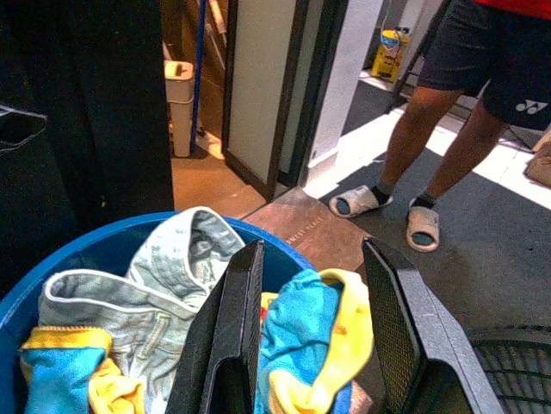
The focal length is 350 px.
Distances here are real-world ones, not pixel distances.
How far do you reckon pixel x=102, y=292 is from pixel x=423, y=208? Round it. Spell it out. One hundred nineteen centimetres
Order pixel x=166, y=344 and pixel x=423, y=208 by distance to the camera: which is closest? Pixel x=166, y=344
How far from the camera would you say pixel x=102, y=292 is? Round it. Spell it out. Thirty-four centimetres
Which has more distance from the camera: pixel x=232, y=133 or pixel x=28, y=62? Pixel x=232, y=133
